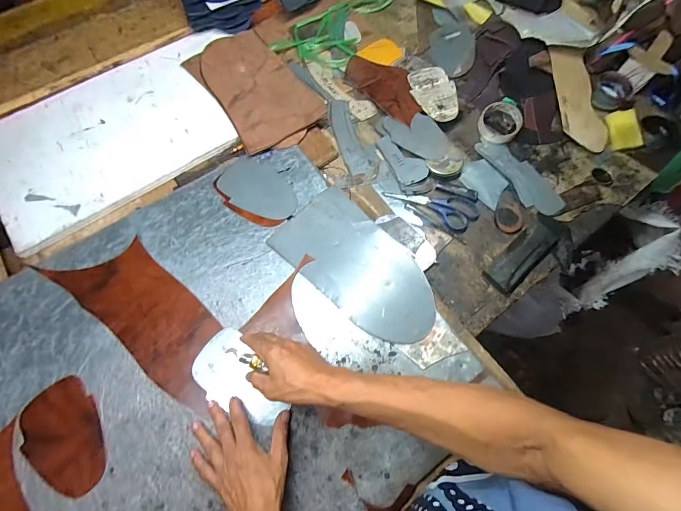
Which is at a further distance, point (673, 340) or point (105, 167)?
point (673, 340)

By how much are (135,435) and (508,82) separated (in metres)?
0.99

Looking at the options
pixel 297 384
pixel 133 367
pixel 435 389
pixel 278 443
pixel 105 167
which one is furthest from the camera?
pixel 105 167

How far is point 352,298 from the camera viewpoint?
556 millimetres

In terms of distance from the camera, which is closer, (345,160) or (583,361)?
(345,160)

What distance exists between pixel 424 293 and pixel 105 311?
0.53m

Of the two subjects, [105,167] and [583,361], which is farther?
[583,361]

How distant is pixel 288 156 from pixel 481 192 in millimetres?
390

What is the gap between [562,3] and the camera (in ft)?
2.81

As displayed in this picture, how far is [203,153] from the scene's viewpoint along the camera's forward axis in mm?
679

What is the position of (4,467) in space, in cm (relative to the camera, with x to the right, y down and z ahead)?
(-46.8, 29.6, 46.9)

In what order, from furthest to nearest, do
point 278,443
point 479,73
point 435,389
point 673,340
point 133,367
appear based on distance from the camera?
1. point 673,340
2. point 479,73
3. point 133,367
4. point 278,443
5. point 435,389

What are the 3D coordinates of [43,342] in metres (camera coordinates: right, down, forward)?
(-0.472, 0.139, 0.535)

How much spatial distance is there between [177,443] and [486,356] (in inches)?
18.30

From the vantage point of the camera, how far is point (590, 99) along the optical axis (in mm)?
739

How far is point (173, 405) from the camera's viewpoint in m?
0.50

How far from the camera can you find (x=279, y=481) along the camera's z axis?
1.377 feet

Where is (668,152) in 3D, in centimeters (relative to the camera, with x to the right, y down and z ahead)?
(68.3, -21.5, 70.2)

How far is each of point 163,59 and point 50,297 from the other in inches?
21.49

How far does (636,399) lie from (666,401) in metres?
0.09

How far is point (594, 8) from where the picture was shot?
2.710 feet

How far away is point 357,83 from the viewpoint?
778mm

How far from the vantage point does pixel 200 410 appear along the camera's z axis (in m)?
0.49
